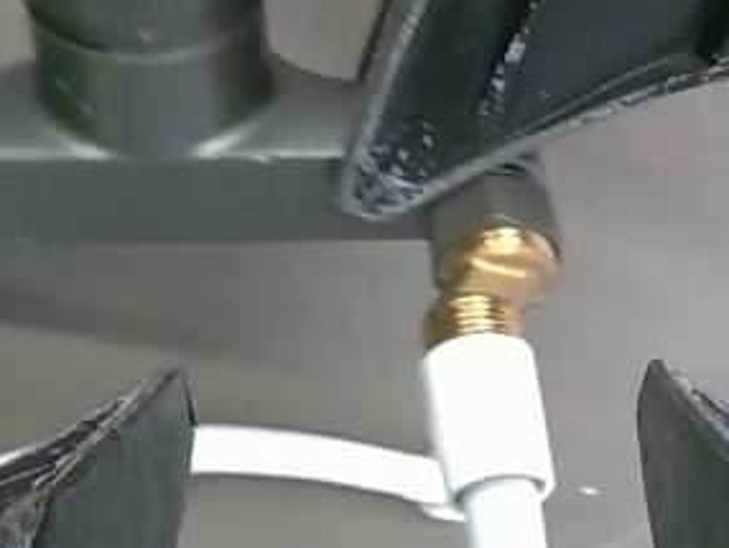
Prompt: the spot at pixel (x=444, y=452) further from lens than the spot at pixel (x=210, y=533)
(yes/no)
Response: No

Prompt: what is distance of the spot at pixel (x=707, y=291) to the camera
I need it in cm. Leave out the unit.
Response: 50.2

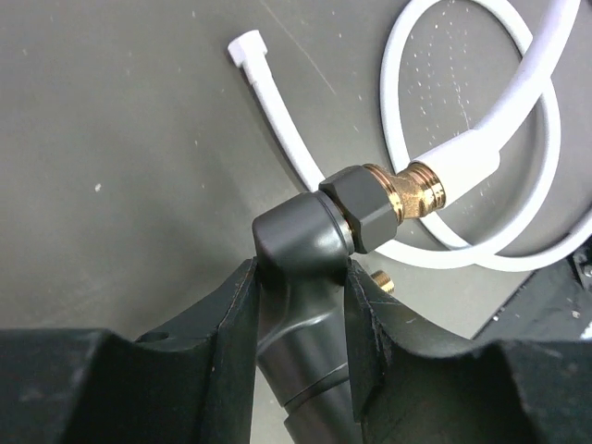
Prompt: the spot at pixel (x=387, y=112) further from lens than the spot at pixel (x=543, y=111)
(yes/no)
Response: No

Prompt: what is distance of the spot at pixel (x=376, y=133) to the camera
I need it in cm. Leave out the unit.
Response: 28.9

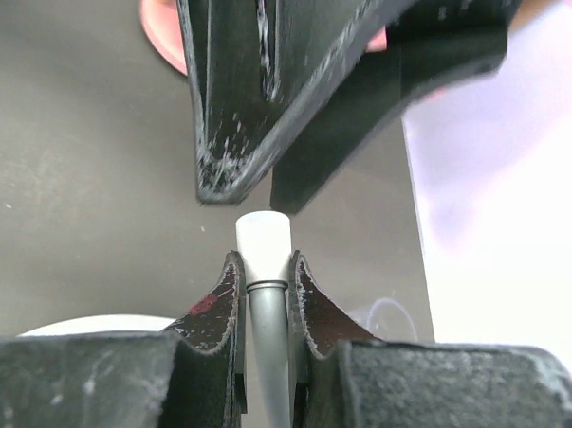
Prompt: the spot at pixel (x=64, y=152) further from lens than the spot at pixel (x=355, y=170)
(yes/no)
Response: No

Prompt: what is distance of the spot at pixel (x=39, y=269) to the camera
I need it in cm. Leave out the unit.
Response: 32.0

